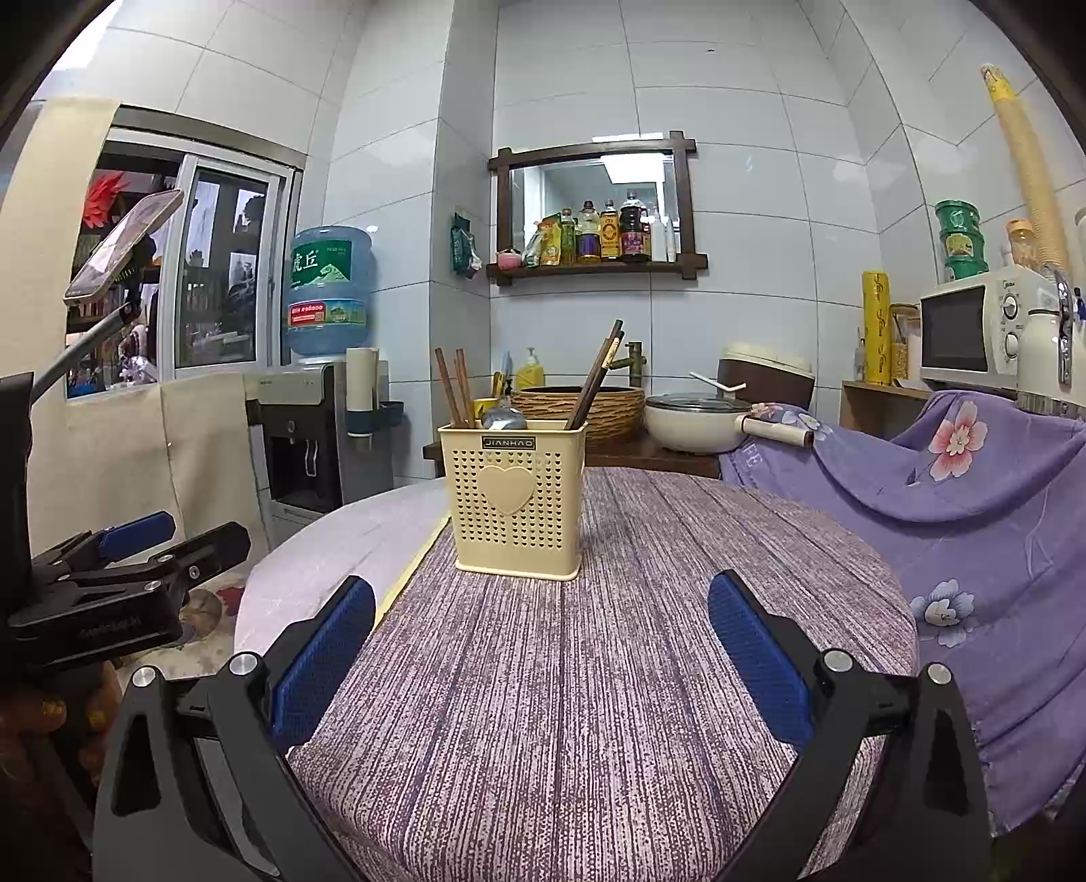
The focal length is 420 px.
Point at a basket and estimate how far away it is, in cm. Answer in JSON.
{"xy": [514, 485], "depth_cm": 39.5}
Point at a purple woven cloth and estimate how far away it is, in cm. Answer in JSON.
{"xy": [514, 730], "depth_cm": 21.6}
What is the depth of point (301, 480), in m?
1.07
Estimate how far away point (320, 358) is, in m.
1.04
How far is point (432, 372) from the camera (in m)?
1.17
